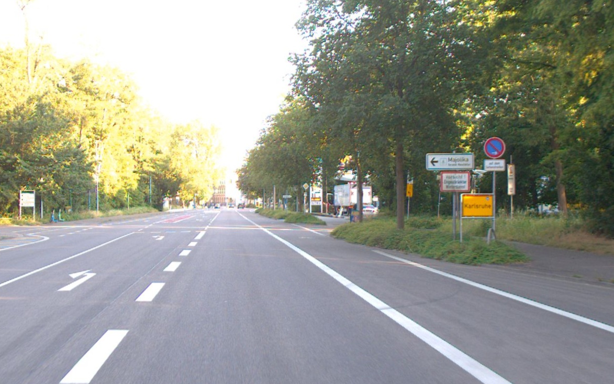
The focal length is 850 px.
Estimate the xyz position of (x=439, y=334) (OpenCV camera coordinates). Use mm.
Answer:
(1628, 1682, 10588)

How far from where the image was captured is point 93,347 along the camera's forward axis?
896 cm

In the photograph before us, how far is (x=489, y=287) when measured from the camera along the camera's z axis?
680 inches

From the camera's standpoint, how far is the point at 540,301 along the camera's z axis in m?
15.0

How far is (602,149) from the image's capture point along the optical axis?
3284 cm

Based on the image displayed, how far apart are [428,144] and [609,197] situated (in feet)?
24.2

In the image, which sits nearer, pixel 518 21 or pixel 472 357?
pixel 472 357

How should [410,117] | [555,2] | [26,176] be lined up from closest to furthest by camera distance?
[555,2], [410,117], [26,176]

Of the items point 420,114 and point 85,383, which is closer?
point 85,383

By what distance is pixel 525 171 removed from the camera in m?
63.5

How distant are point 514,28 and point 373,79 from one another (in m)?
5.85

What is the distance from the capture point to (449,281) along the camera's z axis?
18.6 metres

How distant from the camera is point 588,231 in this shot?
33685 mm

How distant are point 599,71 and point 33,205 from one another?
172 ft

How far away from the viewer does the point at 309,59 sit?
31.0m

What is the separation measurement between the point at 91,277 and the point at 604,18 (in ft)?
49.2

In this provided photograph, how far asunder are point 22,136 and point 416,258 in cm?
4728

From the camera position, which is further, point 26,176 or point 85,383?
point 26,176

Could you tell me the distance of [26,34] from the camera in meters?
74.8

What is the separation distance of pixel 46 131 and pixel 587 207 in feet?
145

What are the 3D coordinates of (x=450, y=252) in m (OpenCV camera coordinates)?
(4.34, 1.76, 25.97)

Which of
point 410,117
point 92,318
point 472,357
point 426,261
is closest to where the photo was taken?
point 472,357

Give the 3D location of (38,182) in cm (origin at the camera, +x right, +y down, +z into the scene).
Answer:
(-2115, -72, 6544)
